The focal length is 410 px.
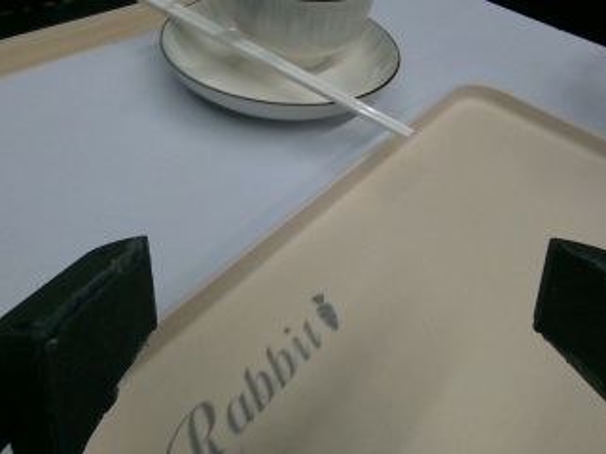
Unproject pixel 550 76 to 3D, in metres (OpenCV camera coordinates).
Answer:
(0.239, -0.145, 0.391)

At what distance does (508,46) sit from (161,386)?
45.1 centimetres

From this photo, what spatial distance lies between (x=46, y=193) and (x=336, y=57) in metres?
0.238

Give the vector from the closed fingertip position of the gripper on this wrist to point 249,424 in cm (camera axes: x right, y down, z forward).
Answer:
(-3.3, 7.4, 5.5)

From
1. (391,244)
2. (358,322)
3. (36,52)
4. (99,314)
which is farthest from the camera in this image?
(36,52)

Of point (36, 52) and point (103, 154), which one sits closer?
point (103, 154)

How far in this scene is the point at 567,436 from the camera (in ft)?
0.578

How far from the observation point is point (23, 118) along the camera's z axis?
10.91 inches

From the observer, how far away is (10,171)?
0.812 ft

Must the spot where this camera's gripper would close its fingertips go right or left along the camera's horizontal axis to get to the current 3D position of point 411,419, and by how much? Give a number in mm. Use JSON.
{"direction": "right", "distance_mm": 36}

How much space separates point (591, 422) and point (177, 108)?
1.000 feet

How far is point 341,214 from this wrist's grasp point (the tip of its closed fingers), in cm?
13.4

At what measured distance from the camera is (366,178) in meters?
0.267

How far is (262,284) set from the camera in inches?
8.32

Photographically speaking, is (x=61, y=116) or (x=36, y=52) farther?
(x=36, y=52)

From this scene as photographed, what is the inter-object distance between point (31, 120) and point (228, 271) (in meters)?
0.189

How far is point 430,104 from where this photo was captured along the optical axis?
312 millimetres

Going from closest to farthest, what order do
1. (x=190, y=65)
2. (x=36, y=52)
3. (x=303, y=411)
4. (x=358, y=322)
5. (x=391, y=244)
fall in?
(x=303, y=411)
(x=358, y=322)
(x=391, y=244)
(x=190, y=65)
(x=36, y=52)

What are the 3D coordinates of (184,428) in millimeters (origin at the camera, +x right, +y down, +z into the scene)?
(-48, 81, 166)

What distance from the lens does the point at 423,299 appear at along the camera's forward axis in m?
0.214

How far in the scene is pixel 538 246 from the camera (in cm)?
24.5

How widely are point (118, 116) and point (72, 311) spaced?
257 mm

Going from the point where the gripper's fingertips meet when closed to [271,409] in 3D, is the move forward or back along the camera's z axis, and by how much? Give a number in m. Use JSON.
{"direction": "forward", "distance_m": 0.060}

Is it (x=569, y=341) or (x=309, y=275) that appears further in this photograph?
(x=309, y=275)

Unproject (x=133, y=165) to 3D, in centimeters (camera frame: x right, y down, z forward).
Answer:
(-10.7, -3.9, 26.0)

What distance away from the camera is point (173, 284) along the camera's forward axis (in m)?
0.210
